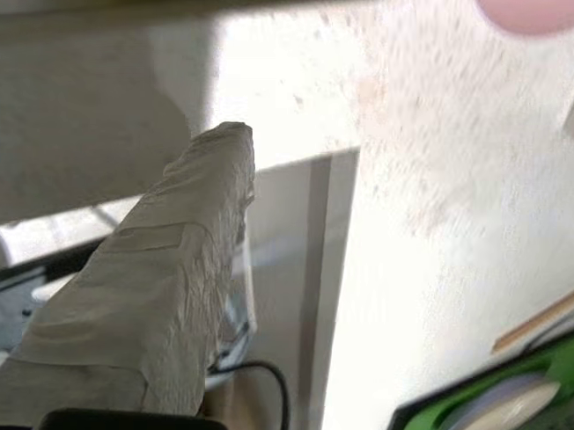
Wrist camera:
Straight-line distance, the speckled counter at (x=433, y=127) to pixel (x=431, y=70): 4.5 centimetres.
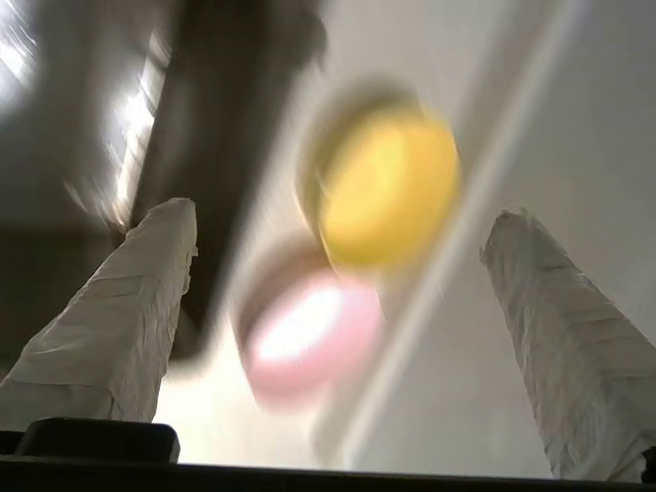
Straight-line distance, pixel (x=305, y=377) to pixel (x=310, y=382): 0.6 centimetres.
